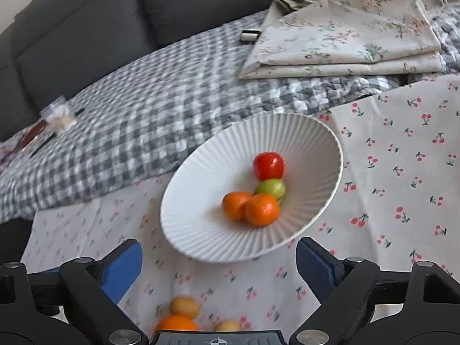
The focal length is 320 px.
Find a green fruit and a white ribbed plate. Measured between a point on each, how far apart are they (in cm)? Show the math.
Green fruit: pixel (272, 187), depth ≈ 34.0 cm
White ribbed plate: pixel (196, 227), depth ≈ 35.2 cm
Difference across the image ≈ 9.5 cm
Depth difference = 35.2 - 34.0 = 1.2 cm
Straight-line distance = sqrt(difference across the image^2 + depth difference^2) = sqrt(9.5^2 + 1.2^2) = 9.6 cm
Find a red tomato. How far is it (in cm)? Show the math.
Pixel: (267, 165)
Opposite edges: (252, 168), (284, 163)
Apparent size = sqrt((284 - 252)^2 + (168 - 163)^2) = 32 px
True size ≈ 3.7 cm
Depth = focal length * true size / apparent size = 320 * 3.7 / 32 = 37.0 cm
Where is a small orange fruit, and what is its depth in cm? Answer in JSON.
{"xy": [175, 322], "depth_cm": 26.2}
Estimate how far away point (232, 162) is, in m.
0.418
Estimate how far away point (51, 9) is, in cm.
94.8
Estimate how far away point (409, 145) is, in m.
0.314
